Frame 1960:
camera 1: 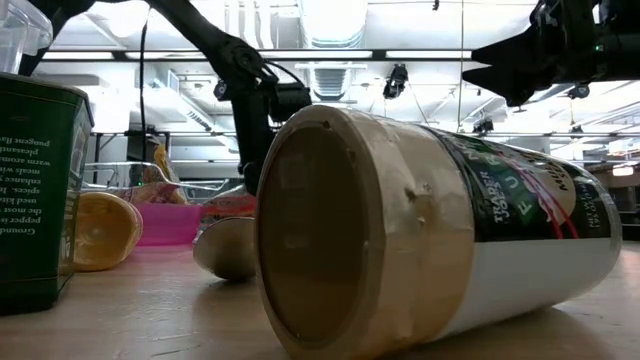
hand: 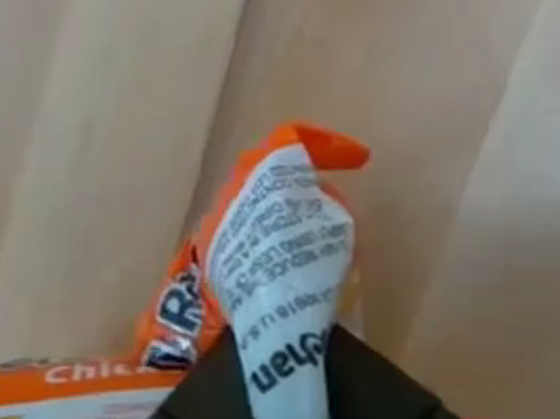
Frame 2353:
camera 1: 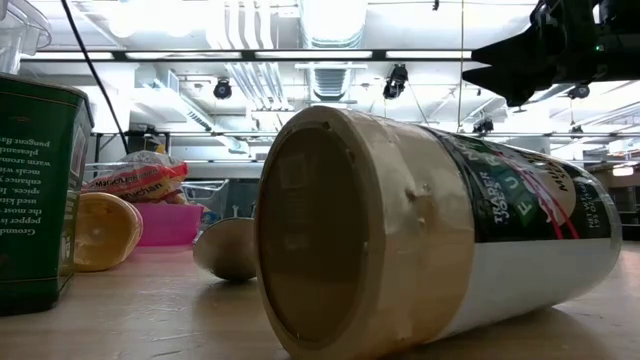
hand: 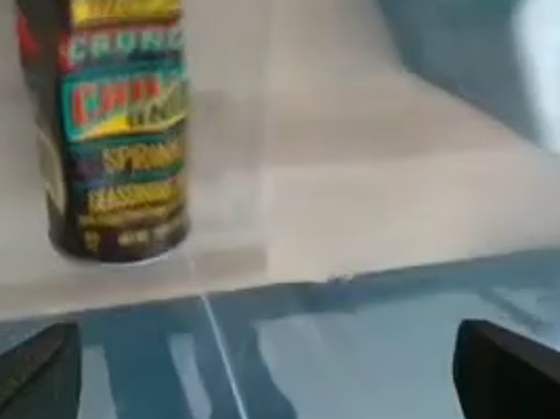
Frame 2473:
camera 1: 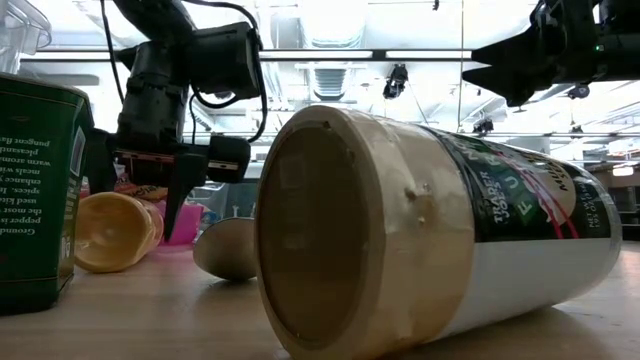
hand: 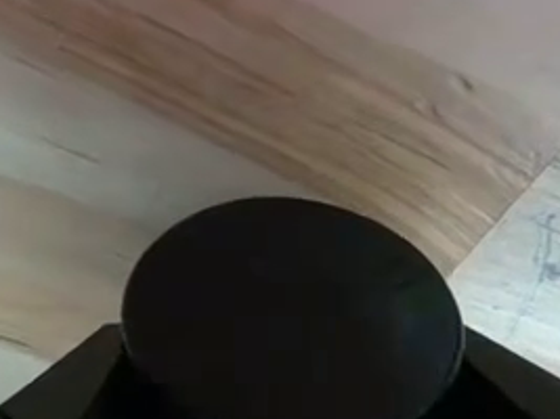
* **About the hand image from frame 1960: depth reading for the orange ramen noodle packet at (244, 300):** 89 mm.
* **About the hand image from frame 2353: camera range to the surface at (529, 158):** 333 mm.
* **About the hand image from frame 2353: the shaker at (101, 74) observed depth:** 185 mm.
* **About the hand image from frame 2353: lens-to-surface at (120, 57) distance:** 185 mm.
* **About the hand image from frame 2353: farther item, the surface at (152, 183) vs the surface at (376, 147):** The surface at (376, 147).
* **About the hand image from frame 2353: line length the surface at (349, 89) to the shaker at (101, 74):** 121 mm.
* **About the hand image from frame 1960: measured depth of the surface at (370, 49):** 132 mm.
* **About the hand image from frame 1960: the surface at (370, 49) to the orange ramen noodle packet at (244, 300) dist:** 65 mm.
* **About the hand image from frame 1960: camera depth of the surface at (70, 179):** 139 mm.
